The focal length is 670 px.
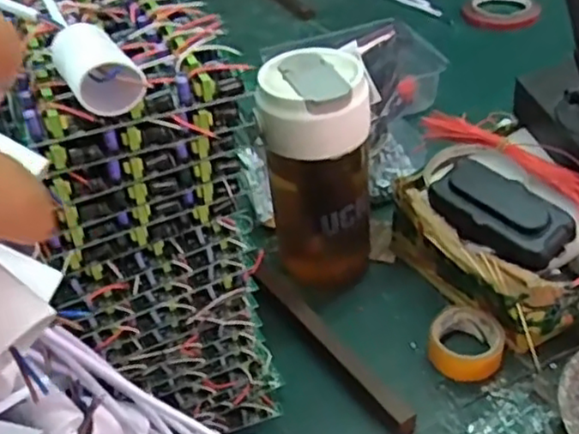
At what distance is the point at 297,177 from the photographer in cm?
51.5

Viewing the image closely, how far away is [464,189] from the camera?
51.0 cm

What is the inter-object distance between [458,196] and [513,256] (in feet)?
0.205

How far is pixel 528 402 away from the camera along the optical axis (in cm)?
46.7

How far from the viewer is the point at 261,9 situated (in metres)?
1.100

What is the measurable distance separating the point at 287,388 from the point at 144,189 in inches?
8.68

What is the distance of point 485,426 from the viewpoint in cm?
45.6

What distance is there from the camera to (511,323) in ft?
1.604

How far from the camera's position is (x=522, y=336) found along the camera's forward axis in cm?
48.8

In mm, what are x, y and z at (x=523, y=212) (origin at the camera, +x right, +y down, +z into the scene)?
(171, -3, 486)

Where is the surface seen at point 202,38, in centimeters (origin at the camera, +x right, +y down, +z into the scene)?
(-4.5, -9.2, 34.7)

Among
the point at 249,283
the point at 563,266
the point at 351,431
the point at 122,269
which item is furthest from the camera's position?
the point at 563,266

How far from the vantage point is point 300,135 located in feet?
1.543

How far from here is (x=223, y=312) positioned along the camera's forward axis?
0.416 metres

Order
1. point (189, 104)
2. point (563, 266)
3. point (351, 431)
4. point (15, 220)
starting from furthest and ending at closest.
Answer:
point (563, 266) → point (351, 431) → point (189, 104) → point (15, 220)

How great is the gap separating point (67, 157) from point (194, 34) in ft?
0.306

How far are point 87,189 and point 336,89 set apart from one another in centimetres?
20.4

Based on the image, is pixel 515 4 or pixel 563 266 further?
pixel 515 4

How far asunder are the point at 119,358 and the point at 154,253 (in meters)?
0.075

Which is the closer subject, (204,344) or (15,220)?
(15,220)

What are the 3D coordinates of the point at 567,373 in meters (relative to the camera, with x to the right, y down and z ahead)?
(0.185, 0.104, 0.440)

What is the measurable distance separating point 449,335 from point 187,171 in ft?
0.932
